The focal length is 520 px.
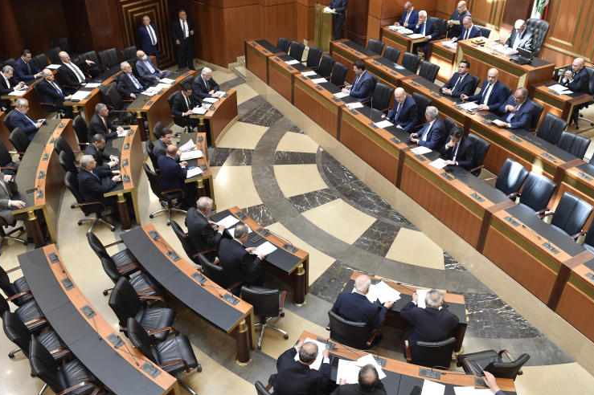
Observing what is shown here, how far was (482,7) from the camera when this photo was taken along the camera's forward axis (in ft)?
44.1

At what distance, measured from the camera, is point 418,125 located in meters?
9.42

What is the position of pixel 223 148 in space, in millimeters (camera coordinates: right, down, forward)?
(-1498, -1019, 10577)

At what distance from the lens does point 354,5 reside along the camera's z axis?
45.9ft

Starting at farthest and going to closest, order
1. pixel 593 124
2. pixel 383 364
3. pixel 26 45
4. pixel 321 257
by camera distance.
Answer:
1. pixel 26 45
2. pixel 593 124
3. pixel 321 257
4. pixel 383 364

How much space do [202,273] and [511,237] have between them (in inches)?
158

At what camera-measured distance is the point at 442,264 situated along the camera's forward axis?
25.0ft

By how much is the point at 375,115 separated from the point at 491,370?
547 cm

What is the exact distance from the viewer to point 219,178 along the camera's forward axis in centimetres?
962

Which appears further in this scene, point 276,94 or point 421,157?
point 276,94

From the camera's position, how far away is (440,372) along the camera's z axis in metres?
5.17

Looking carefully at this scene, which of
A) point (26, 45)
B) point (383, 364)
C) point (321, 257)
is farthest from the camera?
point (26, 45)

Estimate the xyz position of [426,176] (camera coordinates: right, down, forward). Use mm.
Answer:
(1990, -330, 7897)

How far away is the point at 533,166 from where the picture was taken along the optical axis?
8.26 m

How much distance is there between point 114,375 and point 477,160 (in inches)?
240

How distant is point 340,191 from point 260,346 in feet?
12.2

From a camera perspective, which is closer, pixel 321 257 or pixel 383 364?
pixel 383 364

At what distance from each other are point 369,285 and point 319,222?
2.95m

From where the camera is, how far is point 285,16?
14381mm

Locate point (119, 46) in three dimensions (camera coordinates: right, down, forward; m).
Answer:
(-4.50, -3.83, 13.01)

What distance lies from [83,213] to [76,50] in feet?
21.0

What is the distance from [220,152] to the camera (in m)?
10.4
